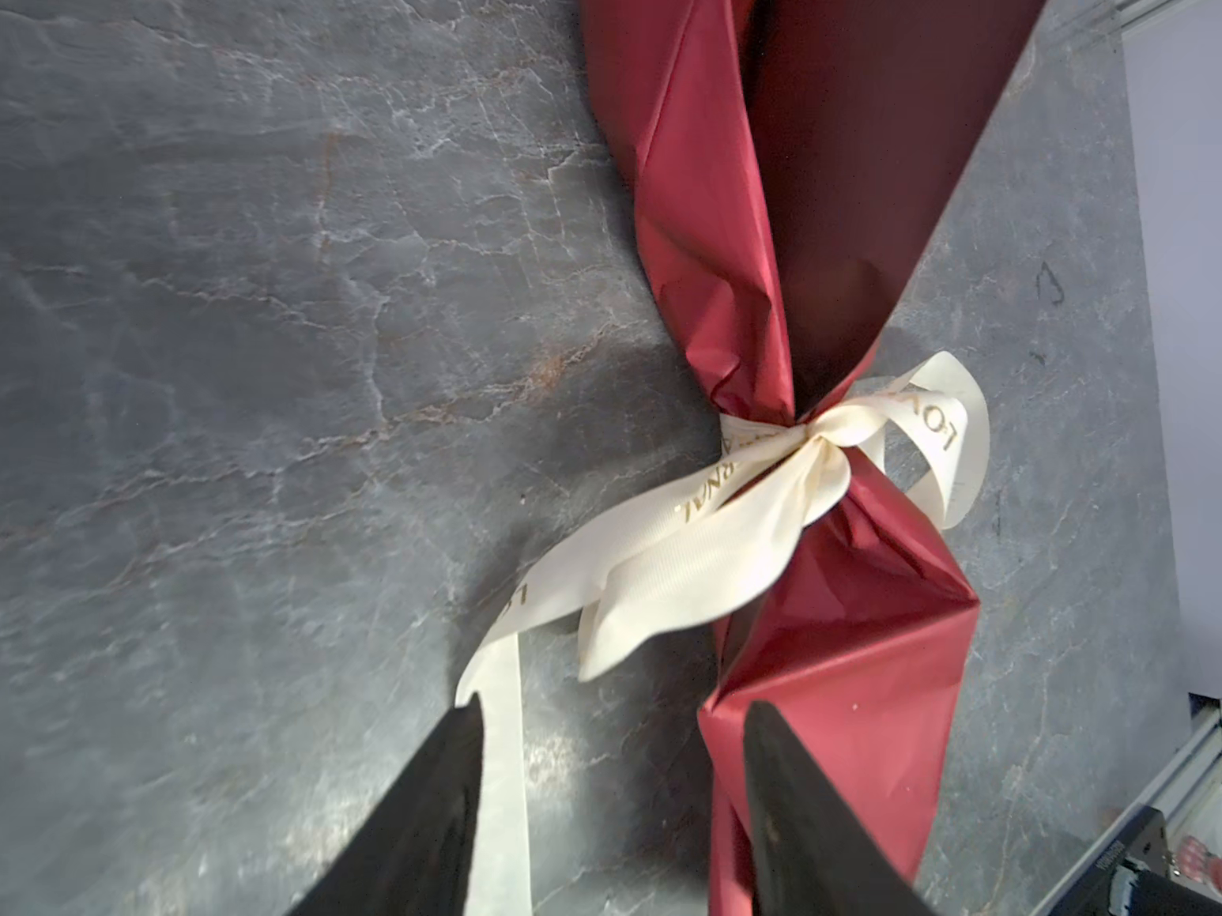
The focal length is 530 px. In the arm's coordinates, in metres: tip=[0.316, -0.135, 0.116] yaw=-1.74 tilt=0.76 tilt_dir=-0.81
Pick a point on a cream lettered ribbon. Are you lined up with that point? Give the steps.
Cream lettered ribbon: at (678, 555)
Going straight down, the gripper lands at: (445, 627)
Offset right in the picture ≈ 0.052 m
Offset up in the picture ≈ 0.025 m
Picture right, in the arm's axes = (cos(yaw), sin(yaw)) = (cos(-1.74), sin(-1.74)) = (-0.168, -0.986)
Picture up, in the arm's axes = (-sin(yaw), cos(yaw)) = (0.986, -0.168)
Move = offset right · picture right + offset up · picture up = 0.052 · (-0.168, -0.986) + 0.025 · (0.986, -0.168) = (0.016, -0.055) m
Goal = tip + move = (0.316, -0.135) + (0.016, -0.055) = (0.332, -0.190) m
Distance to move = √(0.016² + (-0.055)²) = 0.057 m
Lined up (within 0.02 m)? 0.057 ≥ 0.02, so no
